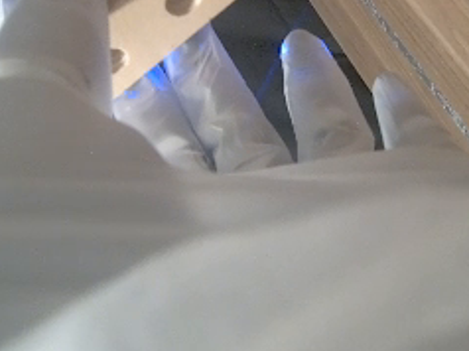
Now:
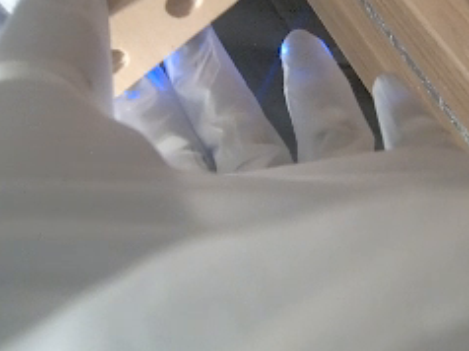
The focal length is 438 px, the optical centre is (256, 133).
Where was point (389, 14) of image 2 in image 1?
[381, 0]
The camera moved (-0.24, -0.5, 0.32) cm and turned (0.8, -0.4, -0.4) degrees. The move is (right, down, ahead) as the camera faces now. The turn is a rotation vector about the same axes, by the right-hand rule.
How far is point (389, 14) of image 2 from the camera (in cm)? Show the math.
Match in image 1: (381, 0)
Lens distortion: small, but non-square pixels can throw off triangulation
Depth ≈ 33.7 cm
